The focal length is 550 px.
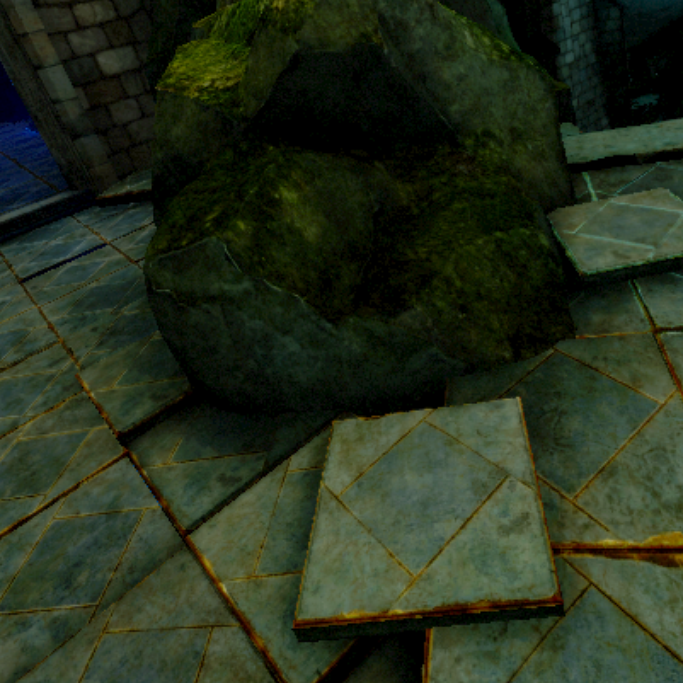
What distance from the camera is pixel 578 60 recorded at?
13765mm

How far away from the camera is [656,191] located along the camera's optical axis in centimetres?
386

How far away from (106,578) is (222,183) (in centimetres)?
224

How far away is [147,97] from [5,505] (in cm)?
638

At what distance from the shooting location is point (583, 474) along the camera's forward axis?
242cm

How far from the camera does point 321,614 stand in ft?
7.42

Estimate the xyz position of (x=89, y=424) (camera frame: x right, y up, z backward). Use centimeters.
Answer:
(-161, -50, -397)

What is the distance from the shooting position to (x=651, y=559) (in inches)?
82.2

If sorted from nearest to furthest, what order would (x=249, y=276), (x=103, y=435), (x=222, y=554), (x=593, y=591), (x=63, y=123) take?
(x=593, y=591), (x=222, y=554), (x=249, y=276), (x=103, y=435), (x=63, y=123)

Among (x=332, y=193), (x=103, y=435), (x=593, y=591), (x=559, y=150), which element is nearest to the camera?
(x=593, y=591)

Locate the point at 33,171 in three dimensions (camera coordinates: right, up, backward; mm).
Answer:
(-5313, 3069, -10069)

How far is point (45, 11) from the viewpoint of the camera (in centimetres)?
698

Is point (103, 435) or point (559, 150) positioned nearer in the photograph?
point (103, 435)

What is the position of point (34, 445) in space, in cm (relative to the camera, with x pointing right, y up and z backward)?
(-192, -61, -396)

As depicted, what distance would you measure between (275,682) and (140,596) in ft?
2.67

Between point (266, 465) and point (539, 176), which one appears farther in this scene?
point (539, 176)

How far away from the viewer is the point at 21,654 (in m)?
2.81

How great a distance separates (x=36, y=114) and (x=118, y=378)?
5307 millimetres

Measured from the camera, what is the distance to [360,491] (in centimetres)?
263

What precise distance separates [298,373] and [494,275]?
1.33m

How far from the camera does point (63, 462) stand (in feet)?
12.3

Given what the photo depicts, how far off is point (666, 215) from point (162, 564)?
3755mm

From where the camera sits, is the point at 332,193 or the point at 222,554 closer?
the point at 222,554
